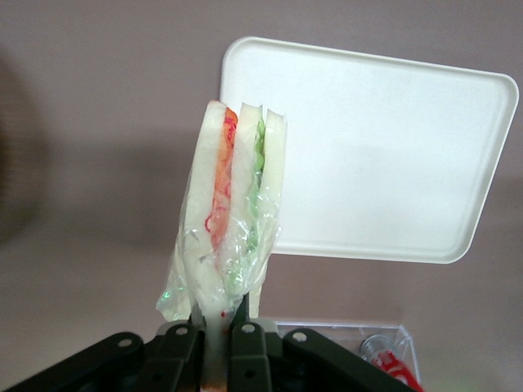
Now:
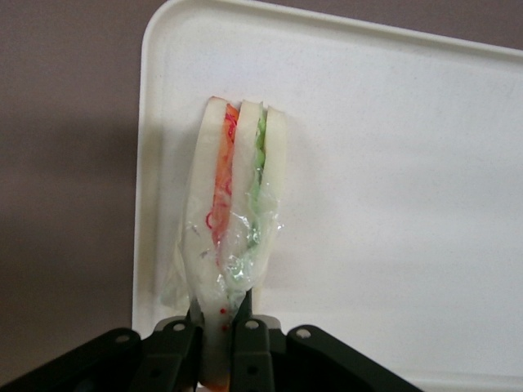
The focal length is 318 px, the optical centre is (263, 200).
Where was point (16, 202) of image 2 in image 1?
[154, 146]
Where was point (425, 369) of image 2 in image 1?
[377, 244]
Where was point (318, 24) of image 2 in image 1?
[310, 50]
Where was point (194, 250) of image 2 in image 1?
moved
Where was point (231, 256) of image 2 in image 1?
moved
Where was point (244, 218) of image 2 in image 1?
moved
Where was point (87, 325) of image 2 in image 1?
hidden
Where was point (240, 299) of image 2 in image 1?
moved
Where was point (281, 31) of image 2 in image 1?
[291, 53]
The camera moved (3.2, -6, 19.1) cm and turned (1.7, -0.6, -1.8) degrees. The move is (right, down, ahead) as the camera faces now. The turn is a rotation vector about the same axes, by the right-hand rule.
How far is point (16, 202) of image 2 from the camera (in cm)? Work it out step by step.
In image 1: (154, 146)
Lens distortion: small
With the camera's turn undone = (154, 146) rotated by (-1.7, 0.6, 1.8) degrees = (160, 153)
Parallax in x = 160 − 16 = 144 px
Pixels from centre = 160 − 263 = -103 px
Depth = (focal length × move right − pixels from centre × move ahead) ÷ parallax = (318 × 3.2 − (-103) × 19.1) ÷ 144 = (1017.6 − (-1967.3)) ÷ 144 = 2984.9 ÷ 144 = 20.7 cm
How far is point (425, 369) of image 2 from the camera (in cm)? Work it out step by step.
In image 1: (377, 244)
Lens distortion: small
With the camera's turn undone = (377, 244) rotated by (-1.7, 0.6, 1.8) degrees = (380, 257)
Parallax in y = 257 − 369 = -112 px
Pixels from centre = 257 − 200 = 57 px
Depth = (focal length × move down − pixels from centre × move ahead) ÷ parallax = (318 × (-6) − 57 × 19.1) ÷ (-112) = (-1908 − 1088.7) ÷ (-112) = -2996.7 ÷ (-112) = 26.8 cm
